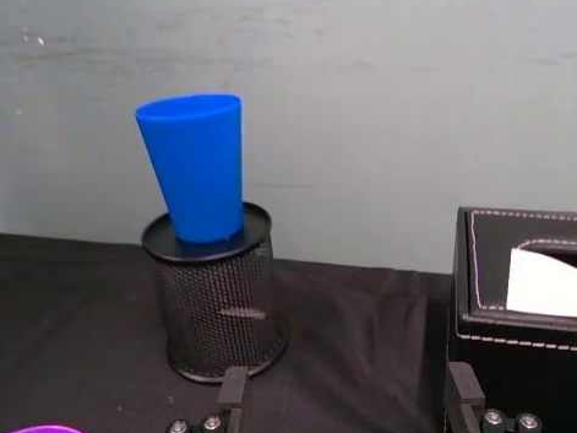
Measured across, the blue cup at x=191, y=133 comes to five centimetres.
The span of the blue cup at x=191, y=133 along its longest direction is nine centimetres.
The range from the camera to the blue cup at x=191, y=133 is twenty-six centimetres.
